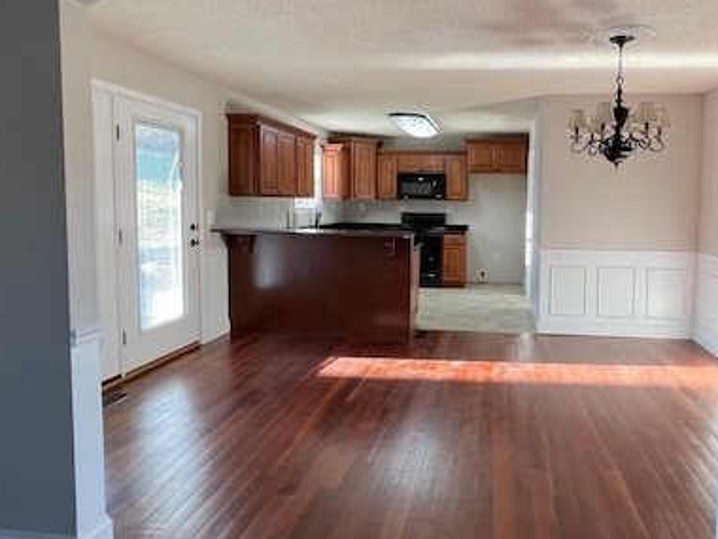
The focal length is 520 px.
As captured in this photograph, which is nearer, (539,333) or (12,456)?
(12,456)

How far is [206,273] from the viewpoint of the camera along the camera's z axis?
16.9ft

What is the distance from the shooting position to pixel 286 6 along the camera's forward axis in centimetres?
290

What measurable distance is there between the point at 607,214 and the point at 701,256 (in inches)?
37.2

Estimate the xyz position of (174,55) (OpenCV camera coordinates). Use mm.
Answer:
(-1321, -1599, 4078)

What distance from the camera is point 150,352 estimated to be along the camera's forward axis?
4427mm

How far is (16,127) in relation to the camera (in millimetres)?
1889

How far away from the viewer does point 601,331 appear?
16.2ft

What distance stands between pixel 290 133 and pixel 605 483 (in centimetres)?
474

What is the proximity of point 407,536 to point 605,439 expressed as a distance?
4.48 ft

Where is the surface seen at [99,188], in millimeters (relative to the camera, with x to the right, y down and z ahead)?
(-1675, -558, 3792)

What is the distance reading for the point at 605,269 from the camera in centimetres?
487

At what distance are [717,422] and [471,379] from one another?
1.62 metres

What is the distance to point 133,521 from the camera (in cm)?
233

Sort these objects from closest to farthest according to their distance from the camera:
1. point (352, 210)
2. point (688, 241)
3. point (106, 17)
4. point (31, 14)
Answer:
point (31, 14), point (106, 17), point (688, 241), point (352, 210)

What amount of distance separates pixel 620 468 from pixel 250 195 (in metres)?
4.20

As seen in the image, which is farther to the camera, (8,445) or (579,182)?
(579,182)

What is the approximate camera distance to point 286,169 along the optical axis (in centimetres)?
585

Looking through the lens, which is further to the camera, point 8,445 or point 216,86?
point 216,86

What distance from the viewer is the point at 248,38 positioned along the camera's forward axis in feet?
11.6

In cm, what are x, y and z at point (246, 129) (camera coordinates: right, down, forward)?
(-103, -137, 523)

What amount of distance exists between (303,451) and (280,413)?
1.86 ft

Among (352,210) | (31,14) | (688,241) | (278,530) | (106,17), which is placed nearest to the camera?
(31,14)
